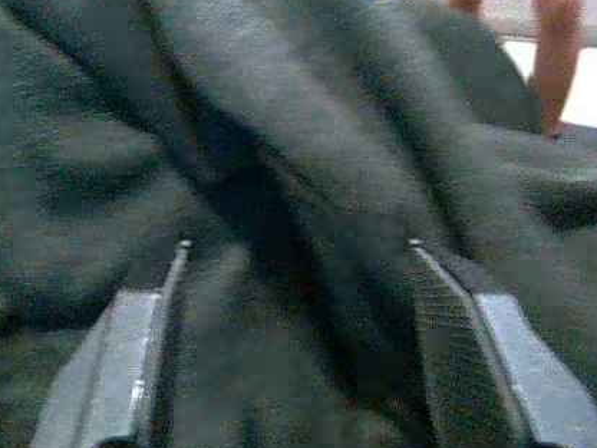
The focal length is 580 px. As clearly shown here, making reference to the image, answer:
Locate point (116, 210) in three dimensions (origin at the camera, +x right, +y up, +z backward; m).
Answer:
(-0.045, 0.003, -0.138)

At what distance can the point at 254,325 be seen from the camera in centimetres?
14.7

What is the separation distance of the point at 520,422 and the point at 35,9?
0.128 meters

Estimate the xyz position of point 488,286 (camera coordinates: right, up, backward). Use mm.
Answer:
(29, -9, -94)

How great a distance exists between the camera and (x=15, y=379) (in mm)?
143

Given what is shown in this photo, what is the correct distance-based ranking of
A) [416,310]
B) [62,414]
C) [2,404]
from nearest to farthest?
[62,414], [416,310], [2,404]

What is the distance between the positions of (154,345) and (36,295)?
0.076 meters

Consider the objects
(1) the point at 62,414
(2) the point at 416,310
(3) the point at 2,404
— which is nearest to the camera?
(1) the point at 62,414

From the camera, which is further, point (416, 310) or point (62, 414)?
point (416, 310)

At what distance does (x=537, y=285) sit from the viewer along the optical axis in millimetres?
129

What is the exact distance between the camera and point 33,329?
0.143 metres

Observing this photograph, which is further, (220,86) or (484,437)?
(220,86)

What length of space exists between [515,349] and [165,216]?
0.281 feet

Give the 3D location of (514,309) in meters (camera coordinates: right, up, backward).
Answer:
(0.031, -0.012, -0.089)

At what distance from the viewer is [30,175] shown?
137 mm

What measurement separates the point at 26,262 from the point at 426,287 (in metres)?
0.094

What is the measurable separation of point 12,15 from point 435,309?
11.6 centimetres

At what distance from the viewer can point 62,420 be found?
6.8cm

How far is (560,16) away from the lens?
3.335 feet

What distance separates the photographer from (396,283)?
0.430 feet

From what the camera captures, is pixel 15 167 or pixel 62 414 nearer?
pixel 62 414

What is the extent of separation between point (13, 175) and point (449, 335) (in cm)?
10.8

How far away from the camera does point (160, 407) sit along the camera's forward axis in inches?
3.05
